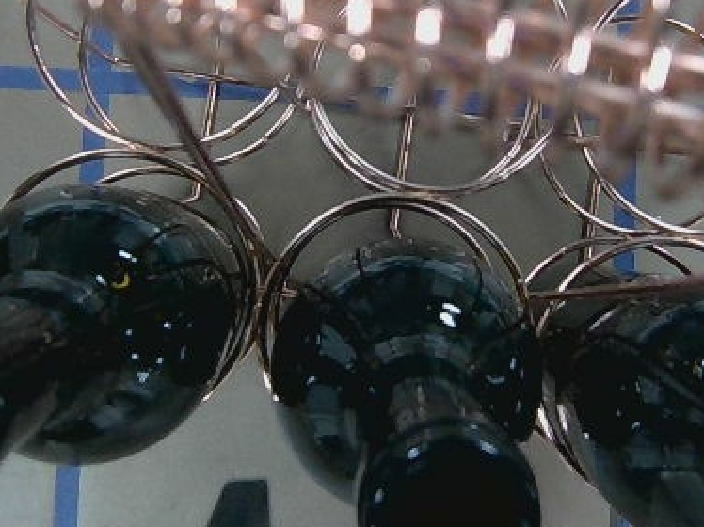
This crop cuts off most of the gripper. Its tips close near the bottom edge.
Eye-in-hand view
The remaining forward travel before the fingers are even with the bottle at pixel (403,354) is 4.5cm.
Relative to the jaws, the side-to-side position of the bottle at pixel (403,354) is 1.0cm to the left.
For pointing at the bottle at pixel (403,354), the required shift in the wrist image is up.
